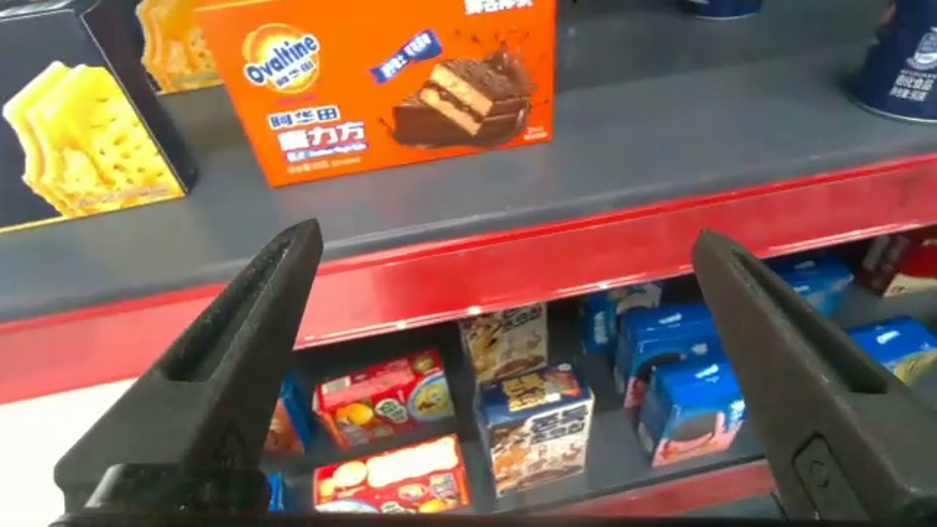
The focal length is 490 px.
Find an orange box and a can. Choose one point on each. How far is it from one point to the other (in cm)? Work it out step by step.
Orange box: at (375, 85), depth ≈ 25.6 cm
Can: at (893, 87), depth ≈ 28.6 cm
Offset in the image plane ≈ 30.0 cm
Depth offset = 28.6 − 25.6 = 3.0 cm
Distance = √(offset in the image plane² + depth offset²) = √(30.0² + 3.0²) = 30.1 cm
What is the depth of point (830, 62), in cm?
36.0
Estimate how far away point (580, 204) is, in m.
0.254
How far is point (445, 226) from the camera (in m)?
0.247
